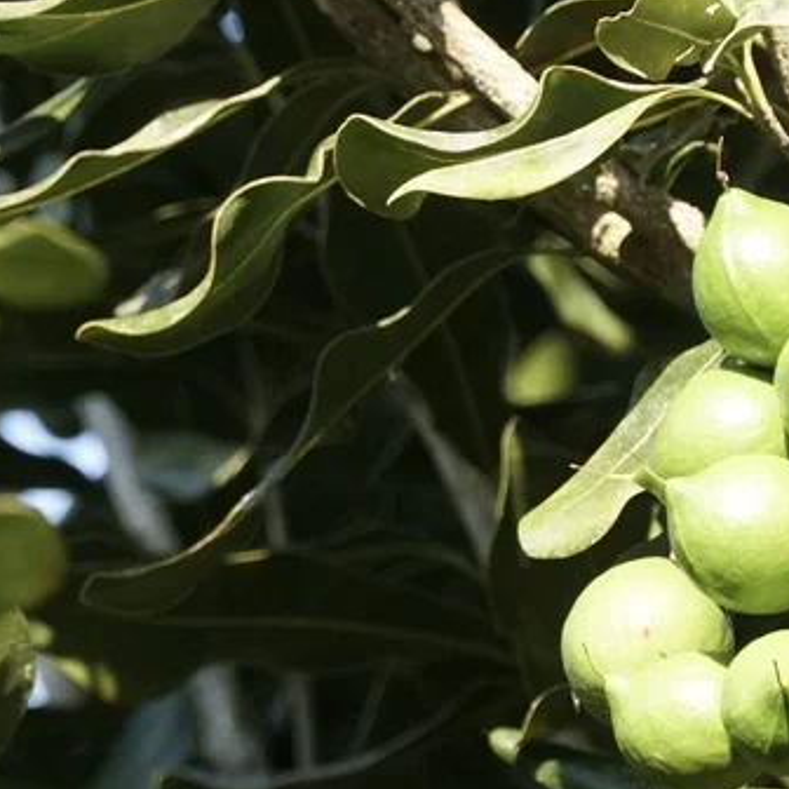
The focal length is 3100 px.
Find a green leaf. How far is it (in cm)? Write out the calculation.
Location: (268, 623)
Endpoints: (48, 646), (480, 614)
Apparent size = √((480 − 48)² + (646 − 614)²) = 433 px
Actual size ≈ 11.1 cm
Distance from the camera = focal length × actual size ÷ apparent size = 3100 × 11.1 ÷ 433 = 79.5 cm
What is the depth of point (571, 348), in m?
0.985
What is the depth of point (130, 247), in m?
0.848
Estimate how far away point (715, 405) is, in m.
0.584
